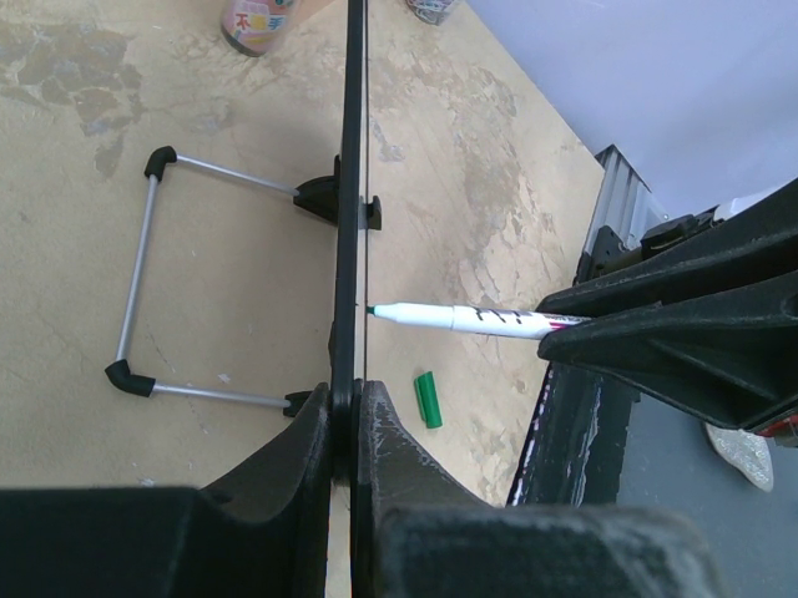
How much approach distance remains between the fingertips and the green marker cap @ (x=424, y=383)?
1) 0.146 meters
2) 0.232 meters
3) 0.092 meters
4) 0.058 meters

1

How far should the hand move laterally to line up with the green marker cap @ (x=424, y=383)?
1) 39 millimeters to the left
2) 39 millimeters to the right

2

